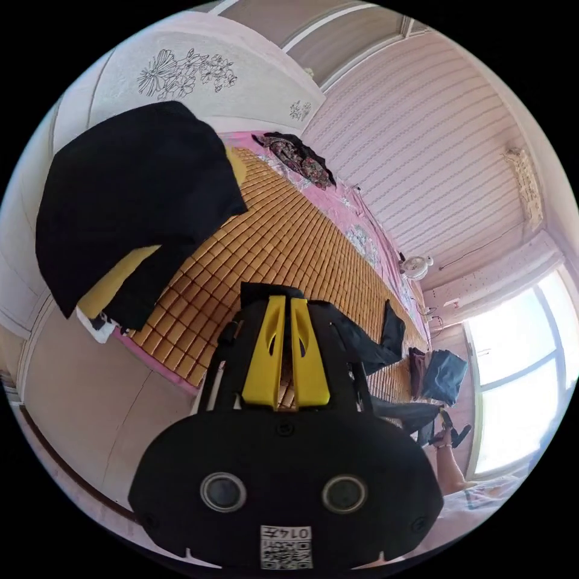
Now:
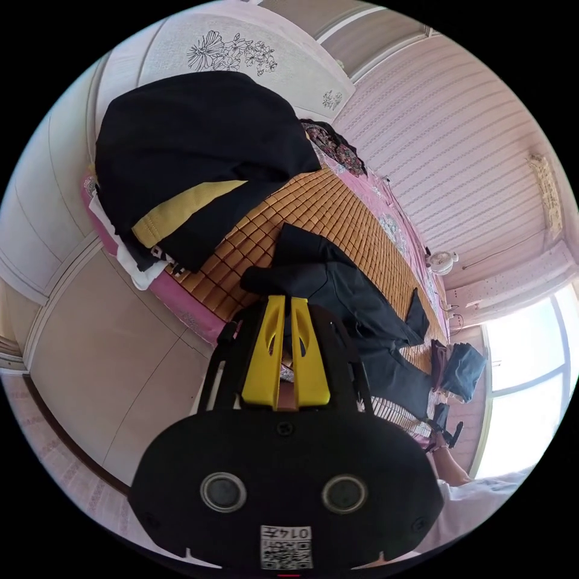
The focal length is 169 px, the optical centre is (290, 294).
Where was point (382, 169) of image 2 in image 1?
[352, 178]
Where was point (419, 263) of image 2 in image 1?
[392, 271]
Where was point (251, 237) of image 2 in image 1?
[197, 280]
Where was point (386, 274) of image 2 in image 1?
[352, 293]
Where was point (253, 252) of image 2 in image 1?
[198, 297]
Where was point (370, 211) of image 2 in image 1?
[335, 226]
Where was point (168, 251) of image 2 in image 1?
[111, 316]
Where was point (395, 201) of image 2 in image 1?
[366, 210]
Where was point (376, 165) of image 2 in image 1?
[346, 174]
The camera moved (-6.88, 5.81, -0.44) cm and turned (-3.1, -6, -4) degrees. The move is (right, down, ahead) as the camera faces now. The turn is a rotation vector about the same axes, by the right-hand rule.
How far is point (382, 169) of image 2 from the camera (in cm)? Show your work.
Match in image 1: (352, 178)
Lens distortion: too large to triangulate
Depth ≈ 126.3 cm
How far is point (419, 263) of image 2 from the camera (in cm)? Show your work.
Match in image 1: (392, 271)
Lens distortion: too large to triangulate
Depth ≈ 100.1 cm
